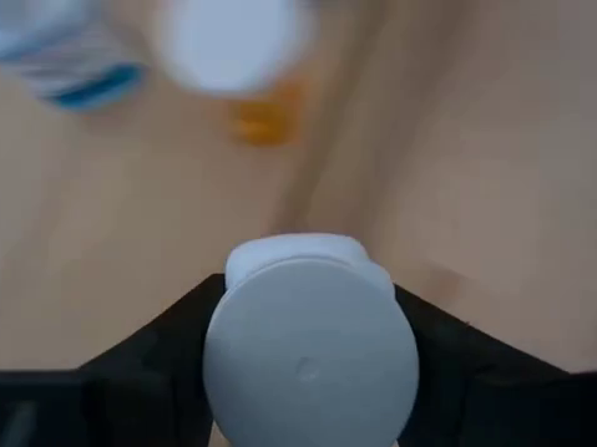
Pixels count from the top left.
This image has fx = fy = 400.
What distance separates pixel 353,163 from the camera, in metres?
about 0.231 m
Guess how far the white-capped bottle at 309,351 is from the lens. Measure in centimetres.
about 7.0 cm
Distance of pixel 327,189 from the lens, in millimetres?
about 231 mm
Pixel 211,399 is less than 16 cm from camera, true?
yes
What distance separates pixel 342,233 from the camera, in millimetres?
about 226 mm
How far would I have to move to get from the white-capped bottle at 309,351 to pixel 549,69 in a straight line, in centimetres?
about 23.2 cm
